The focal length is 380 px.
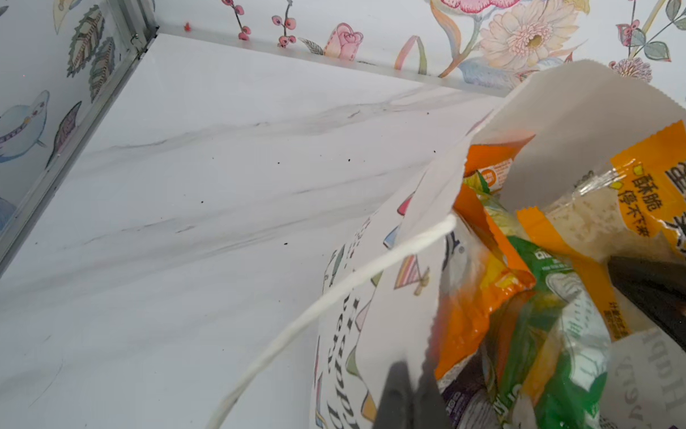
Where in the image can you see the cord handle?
(321, 303)

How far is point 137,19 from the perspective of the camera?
0.540m

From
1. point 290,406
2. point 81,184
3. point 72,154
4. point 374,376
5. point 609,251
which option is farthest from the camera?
point 72,154

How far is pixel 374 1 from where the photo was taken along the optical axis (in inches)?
19.05

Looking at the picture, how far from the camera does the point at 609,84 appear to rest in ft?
0.503

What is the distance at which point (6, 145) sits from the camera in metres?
0.432

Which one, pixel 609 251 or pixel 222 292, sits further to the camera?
pixel 222 292

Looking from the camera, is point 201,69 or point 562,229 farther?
point 201,69

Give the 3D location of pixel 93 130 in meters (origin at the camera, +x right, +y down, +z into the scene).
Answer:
(-0.260, -0.088, 0.457)

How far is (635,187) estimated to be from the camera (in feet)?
0.422

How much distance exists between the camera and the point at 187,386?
0.344 metres

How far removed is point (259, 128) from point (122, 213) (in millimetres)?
155

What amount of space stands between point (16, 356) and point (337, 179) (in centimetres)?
28.8

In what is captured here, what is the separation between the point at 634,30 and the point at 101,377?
0.705m

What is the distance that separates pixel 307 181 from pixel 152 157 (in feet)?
0.533

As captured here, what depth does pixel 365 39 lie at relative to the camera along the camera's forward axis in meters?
0.530

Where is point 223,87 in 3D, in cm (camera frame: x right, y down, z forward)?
(-14.4, -15.1, 49.8)

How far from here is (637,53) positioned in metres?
0.484
